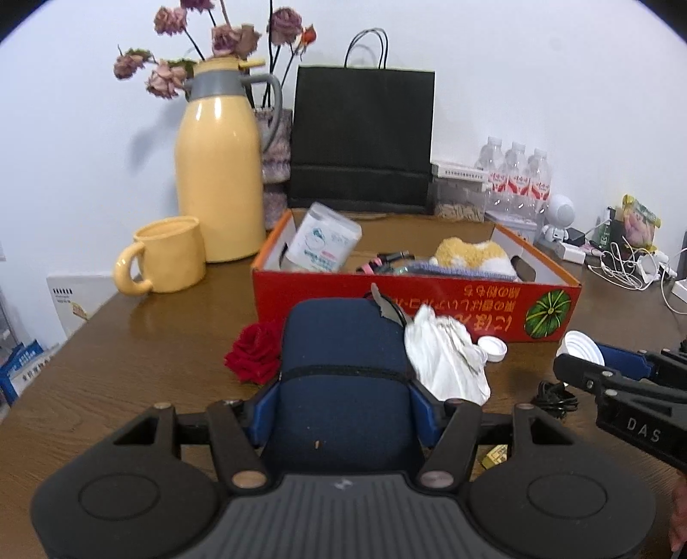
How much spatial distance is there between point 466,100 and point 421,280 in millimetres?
560

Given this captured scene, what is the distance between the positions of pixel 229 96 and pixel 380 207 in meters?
0.334

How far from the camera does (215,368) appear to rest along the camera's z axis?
0.839 feet

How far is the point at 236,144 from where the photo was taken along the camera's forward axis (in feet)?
1.275

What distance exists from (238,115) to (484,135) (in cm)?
52.1

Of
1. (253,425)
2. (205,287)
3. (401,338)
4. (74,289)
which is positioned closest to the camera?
(253,425)

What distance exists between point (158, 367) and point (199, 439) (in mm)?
202

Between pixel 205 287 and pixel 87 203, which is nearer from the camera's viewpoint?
pixel 205 287

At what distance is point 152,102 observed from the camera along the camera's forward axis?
54.8 centimetres

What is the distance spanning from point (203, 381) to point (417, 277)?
19.6 centimetres

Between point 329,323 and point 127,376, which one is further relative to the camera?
point 127,376

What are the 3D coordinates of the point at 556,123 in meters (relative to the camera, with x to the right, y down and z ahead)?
(0.514, -0.452, 0.544)

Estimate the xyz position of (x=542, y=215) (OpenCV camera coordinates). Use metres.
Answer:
(0.464, -0.222, 0.618)

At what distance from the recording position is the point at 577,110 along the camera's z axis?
51.5 cm

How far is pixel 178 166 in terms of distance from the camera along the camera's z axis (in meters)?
0.388

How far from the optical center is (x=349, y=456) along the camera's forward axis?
108mm

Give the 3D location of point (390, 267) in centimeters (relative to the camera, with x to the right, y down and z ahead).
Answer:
(5.0, -4.6, 34.0)

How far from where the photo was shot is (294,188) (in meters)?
0.564

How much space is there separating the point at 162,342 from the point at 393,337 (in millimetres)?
242

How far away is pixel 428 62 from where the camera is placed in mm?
511

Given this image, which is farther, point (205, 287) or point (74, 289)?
point (74, 289)

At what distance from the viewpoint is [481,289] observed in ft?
0.866

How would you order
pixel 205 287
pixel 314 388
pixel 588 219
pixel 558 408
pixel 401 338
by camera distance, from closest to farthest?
pixel 314 388, pixel 401 338, pixel 558 408, pixel 205 287, pixel 588 219
